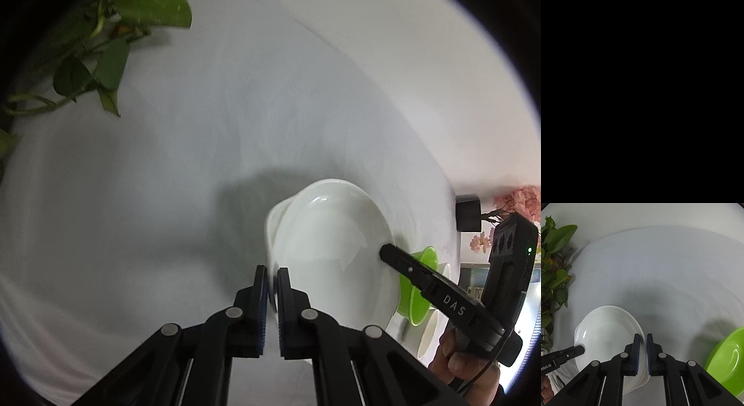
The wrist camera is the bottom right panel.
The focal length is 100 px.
how far is the spot at pixel (676, 298) from the white bowl at (606, 336) in real life
(Unit: centimeters) Format: JSON
=> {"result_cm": 14.2}
How far away from the viewer does the white bowl at (606, 336) sit, in centimeters? Format: JSON
=> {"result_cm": 13.7}
Which is farther out, the spot at pixel (676, 298) or the spot at pixel (653, 374)? Format: JSON
=> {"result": "spot at pixel (676, 298)"}
How far would I have to move to get from the spot at pixel (685, 298) to the spot at pixel (677, 365) in a straight line, in centimeters? Format: JSON
=> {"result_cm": 14.0}
Find the distance between the spot at pixel (582, 298) and the camera. (Unit: centimeters) Format: JSON
=> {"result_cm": 26.2}
How far does the spot at pixel (582, 298) sit from the spot at pixel (687, 254), in centimeters? Format: JSON
=> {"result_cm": 32.2}
